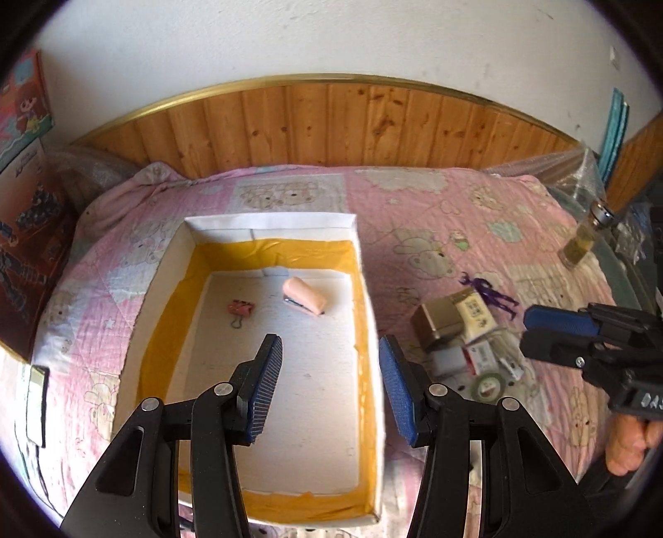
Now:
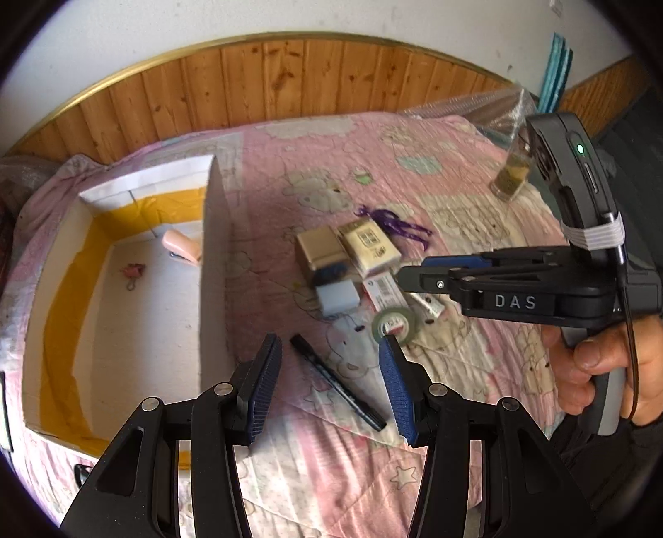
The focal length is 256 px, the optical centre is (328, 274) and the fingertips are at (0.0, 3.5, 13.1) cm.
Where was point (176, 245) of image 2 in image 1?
[300, 294]
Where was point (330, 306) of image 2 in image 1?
[443, 369]
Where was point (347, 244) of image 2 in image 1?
[459, 313]
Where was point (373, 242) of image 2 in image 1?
[478, 313]
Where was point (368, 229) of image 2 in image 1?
[474, 299]
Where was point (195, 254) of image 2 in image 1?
[319, 306]
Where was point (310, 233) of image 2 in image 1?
[432, 301]
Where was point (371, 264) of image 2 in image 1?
[476, 333]
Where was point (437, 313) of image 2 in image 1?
[518, 377]
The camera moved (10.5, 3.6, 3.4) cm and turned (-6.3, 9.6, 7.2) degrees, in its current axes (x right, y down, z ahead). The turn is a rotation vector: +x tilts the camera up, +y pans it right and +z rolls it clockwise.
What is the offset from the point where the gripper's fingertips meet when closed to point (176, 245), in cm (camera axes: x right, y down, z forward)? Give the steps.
Same point in image 1: (300, 294)
Lens distortion: too large to triangulate
Depth ≈ 28.5 cm
Right of the camera ≈ -19.4 cm
Down from the camera ≈ -3.7 cm
From the fingertips = (right, down, depth) − fingertips = (-19.4, -3.7, 28.5) − (0.0, 3.5, 13.1) = (-19.4, -7.2, 15.4) cm
Between the fingers? no
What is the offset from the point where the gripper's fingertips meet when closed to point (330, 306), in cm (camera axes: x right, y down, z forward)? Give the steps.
Same point in image 1: (443, 369)
Lens distortion: too large to triangulate
Depth ≈ 27.8 cm
Right of the camera = (x − centre x) × depth ÷ focal length = (330 − 328) × 27.8 ÷ 256 = 0.2 cm
Down from the camera = (y − centre y) × depth ÷ focal length = (306 − 274) × 27.8 ÷ 256 = 3.5 cm
From the fingertips = (right, down, depth) − fingertips = (0.2, 3.5, 27.8) − (0.0, 3.5, 13.1) = (0.2, 0.0, 14.7) cm
Between the fingers? no
